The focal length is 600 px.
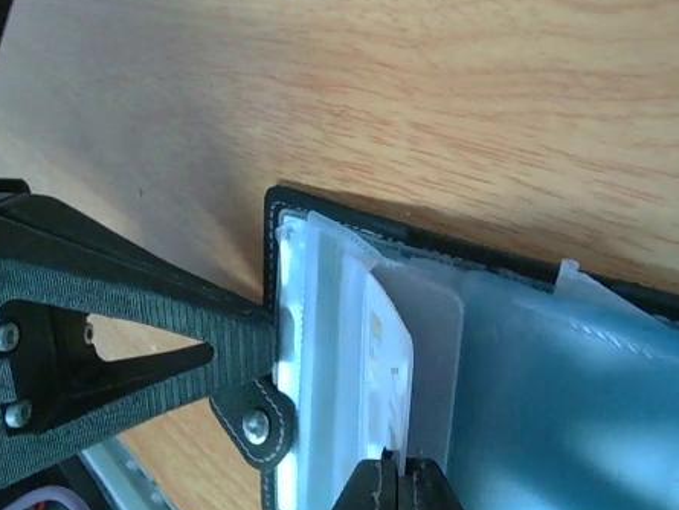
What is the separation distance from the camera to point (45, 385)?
0.534 ft

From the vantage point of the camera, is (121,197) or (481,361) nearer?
(481,361)

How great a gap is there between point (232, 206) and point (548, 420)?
11.6 centimetres

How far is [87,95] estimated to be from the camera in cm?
26.5

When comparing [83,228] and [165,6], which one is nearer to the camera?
[83,228]

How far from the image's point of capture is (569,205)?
10.0cm

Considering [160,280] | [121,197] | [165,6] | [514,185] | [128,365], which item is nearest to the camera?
[514,185]

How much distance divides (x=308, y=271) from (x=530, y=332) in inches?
2.53

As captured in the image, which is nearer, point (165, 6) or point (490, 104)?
point (490, 104)

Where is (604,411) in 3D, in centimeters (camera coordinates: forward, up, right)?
(9.3, -2.5, 4.3)

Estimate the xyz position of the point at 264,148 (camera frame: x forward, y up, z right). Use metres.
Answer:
(0.168, 0.029, -0.020)

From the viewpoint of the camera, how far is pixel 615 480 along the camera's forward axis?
0.093 meters

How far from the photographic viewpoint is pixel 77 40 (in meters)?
0.267

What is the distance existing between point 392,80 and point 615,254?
60mm

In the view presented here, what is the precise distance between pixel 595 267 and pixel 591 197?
1.2cm

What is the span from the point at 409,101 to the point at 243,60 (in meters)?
0.065

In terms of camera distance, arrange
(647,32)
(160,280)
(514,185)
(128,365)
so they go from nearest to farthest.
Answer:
(647,32)
(514,185)
(160,280)
(128,365)

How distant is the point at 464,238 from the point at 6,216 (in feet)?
0.385

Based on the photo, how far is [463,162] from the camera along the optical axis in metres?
0.116

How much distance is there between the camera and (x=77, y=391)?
0.172 m

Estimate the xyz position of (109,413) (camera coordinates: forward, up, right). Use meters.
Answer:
(0.157, -0.040, -0.058)

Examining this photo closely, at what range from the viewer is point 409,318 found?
0.121 meters

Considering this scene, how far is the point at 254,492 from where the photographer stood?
19.9cm
